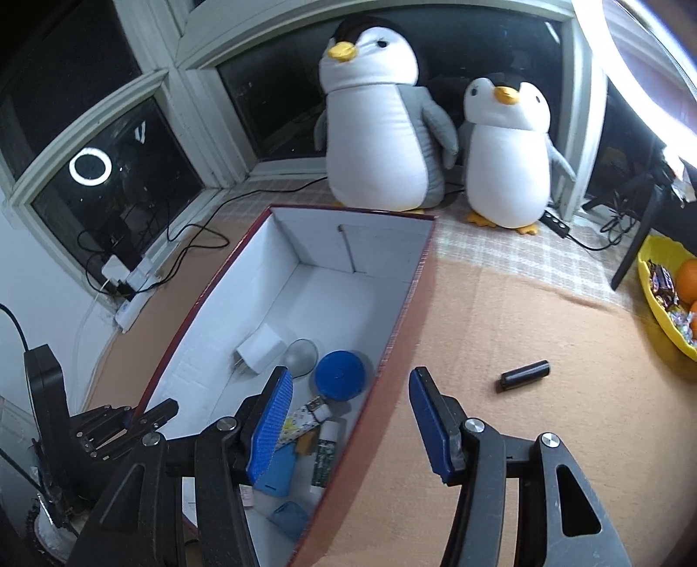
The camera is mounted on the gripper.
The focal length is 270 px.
Depth-wise, the point at 375,146 or the small black cylinder near 524,374: which comes first?
(A) the point at 375,146
(B) the small black cylinder near 524,374
B
am i right that the point at 350,305 is further from camera than the point at 266,418
(A) No
(B) Yes
B
When you look at this photo, can you tell me which of the two, the point at 330,183 or the bench near 500,305, is positioned farther away from the camera that took it?
(A) the bench near 500,305
(B) the point at 330,183
B
